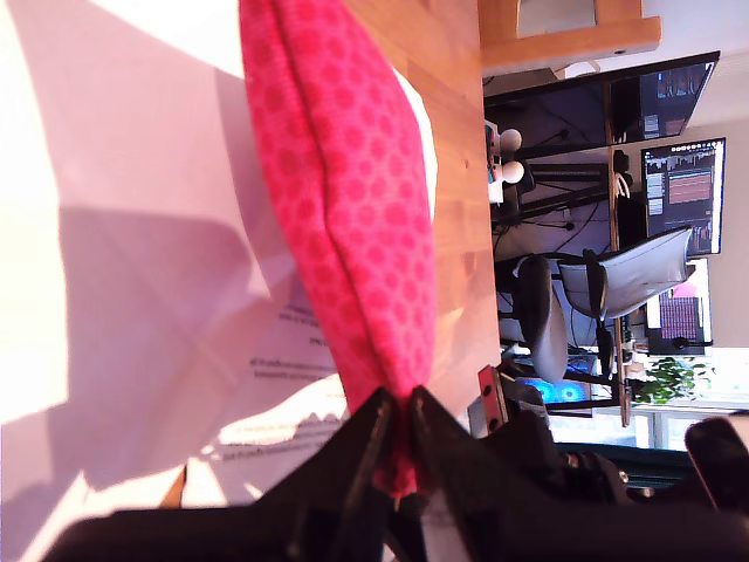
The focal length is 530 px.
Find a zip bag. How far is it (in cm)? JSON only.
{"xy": [351, 224], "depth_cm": 12.3}
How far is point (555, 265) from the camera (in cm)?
263.6
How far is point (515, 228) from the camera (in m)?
3.15
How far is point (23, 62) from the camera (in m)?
0.14
